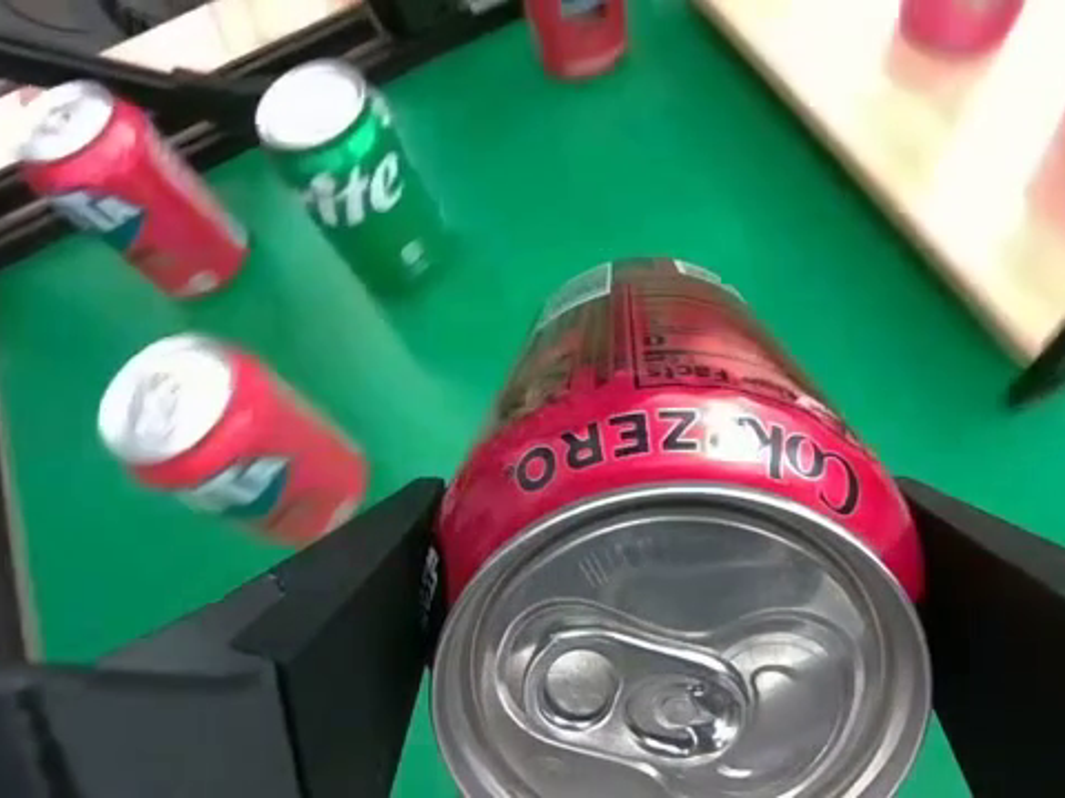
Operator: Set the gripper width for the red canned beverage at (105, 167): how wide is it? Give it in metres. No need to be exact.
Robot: About 0.06 metres
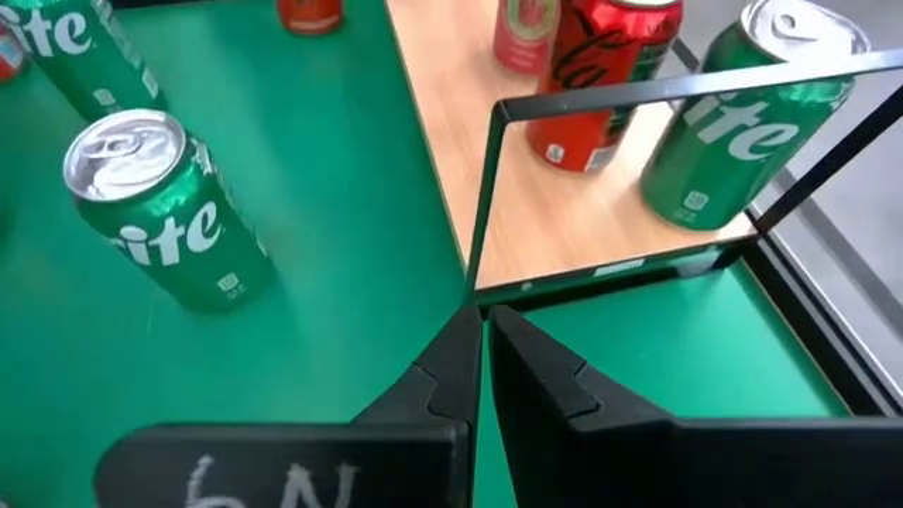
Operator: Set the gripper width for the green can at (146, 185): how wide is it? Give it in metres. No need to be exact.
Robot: About 0.06 metres
